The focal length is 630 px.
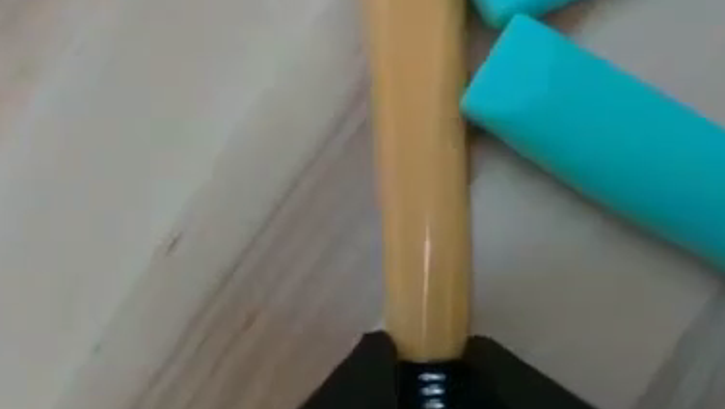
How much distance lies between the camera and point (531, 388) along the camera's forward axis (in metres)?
0.08

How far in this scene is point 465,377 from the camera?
0.09 metres

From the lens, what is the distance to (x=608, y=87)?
0.09m

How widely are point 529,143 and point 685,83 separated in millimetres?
26

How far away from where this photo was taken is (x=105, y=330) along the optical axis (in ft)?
0.36

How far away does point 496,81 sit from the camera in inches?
3.59

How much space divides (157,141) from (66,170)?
1.9cm

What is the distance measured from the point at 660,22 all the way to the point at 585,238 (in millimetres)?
35

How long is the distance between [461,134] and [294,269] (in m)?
0.04

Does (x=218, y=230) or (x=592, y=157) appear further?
(x=218, y=230)

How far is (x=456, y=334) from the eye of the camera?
9.6 centimetres

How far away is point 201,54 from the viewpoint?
11.2 cm

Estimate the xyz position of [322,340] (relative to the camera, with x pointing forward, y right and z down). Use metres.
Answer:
(0.102, -0.007, 0.023)

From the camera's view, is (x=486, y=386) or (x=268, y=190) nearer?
(x=486, y=386)

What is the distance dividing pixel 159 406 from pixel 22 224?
43 millimetres

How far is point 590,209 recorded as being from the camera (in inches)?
3.75

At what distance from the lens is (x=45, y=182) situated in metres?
0.12

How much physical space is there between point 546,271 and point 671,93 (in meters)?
0.03

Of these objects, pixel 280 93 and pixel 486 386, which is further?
pixel 280 93

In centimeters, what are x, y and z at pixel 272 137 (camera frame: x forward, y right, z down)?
(10.8, -1.5, -1.1)

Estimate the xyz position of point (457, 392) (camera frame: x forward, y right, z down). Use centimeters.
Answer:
(9.5, 1.5, 2.9)
